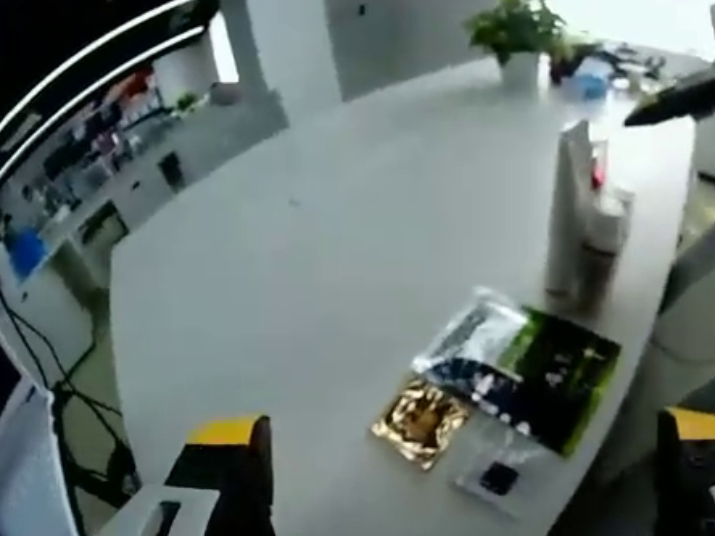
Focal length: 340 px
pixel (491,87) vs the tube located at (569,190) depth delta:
0.776 m
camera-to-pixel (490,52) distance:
0.864 m
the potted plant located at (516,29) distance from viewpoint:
0.773 m
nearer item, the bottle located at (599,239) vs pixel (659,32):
the bottle located at (599,239)
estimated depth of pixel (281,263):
0.488 m
